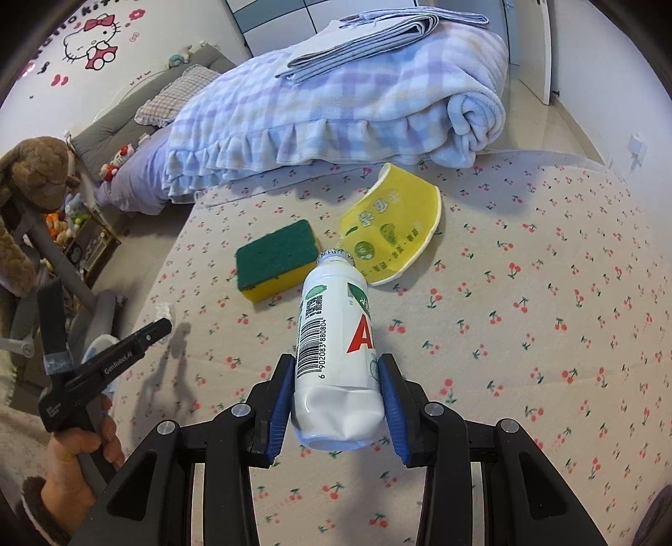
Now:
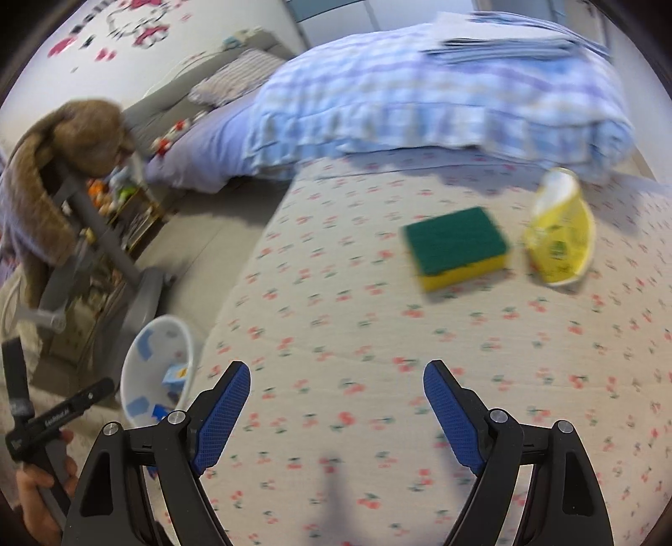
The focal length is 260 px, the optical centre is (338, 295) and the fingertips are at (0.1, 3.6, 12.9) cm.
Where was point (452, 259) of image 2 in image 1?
[264, 273]
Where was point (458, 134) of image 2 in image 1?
[299, 151]
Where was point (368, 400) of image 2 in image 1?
[209, 391]
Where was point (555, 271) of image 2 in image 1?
[371, 271]
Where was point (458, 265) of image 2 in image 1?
[268, 278]
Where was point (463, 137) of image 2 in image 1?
[302, 154]
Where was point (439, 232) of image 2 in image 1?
[259, 250]
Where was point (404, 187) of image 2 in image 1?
[264, 208]
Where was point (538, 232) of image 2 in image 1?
[339, 237]
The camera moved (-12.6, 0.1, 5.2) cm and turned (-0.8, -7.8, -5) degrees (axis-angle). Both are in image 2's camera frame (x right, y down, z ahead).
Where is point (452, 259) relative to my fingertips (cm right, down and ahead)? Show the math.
Same point in image 1: (264, 273)
Lens distortion: too large to triangulate
Depth ~ 19.1 cm
Right of the camera ~ 9.1 cm
Down from the camera ~ -2.9 cm
From the fingertips = (right, down, depth) - fingertips = (9.1, -2.9, 19.1) - (0.1, 3.6, 12.9) = (9.0, -6.5, 6.2) cm
Between the fingers? no
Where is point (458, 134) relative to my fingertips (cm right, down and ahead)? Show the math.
Same point in image 1: (299, 151)
Lens distortion: too large to triangulate
Depth ~ 22.3 cm
Right of the camera ~ 13.3 cm
Down from the camera ~ -17.9 cm
From the fingertips = (right, down, depth) - fingertips = (13.3, -17.9, 22.3) - (0.1, 3.6, 12.9) = (13.2, -21.5, 9.4) cm
Between the fingers? no
